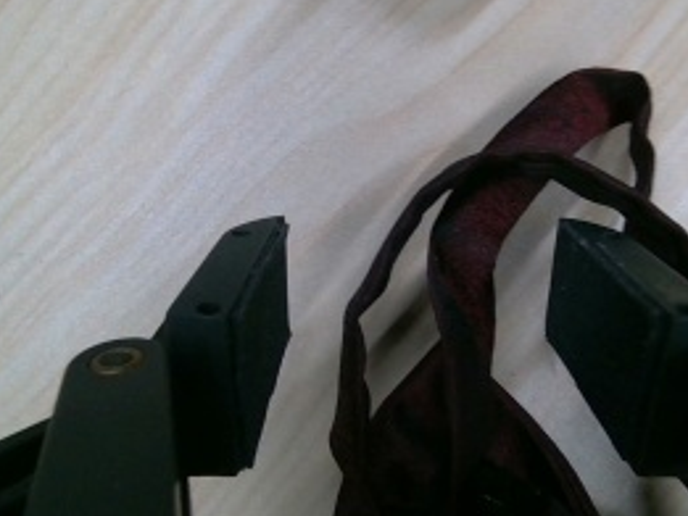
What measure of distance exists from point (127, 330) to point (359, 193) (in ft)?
0.208

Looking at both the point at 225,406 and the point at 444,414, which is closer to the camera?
the point at 225,406

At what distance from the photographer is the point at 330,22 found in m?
0.137

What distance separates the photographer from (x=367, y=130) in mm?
134

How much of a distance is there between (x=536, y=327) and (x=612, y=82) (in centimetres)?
5.5

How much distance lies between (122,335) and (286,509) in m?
0.056

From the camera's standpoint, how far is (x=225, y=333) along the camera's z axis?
0.245ft

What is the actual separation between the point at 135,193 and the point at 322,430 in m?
0.071

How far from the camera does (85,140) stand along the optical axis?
141mm

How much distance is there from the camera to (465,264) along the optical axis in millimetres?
91

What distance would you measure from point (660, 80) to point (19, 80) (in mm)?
153

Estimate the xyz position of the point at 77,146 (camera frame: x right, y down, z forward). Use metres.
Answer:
(-0.064, -0.027, 0.141)

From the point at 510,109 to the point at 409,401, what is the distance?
7.1 cm

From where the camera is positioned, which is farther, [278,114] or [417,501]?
[278,114]

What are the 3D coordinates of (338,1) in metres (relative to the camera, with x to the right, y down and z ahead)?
(-0.001, -0.061, 0.137)

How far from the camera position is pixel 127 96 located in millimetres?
141

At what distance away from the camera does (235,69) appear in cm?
13.8

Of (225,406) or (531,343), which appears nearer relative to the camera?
(225,406)

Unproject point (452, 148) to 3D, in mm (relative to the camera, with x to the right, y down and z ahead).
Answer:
(25, -25, 132)

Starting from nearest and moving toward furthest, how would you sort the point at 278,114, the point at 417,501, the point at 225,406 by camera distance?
the point at 225,406, the point at 417,501, the point at 278,114

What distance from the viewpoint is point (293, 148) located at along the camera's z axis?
0.446 feet

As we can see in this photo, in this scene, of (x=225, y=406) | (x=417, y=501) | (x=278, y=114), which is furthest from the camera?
(x=278, y=114)

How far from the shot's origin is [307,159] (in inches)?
5.33
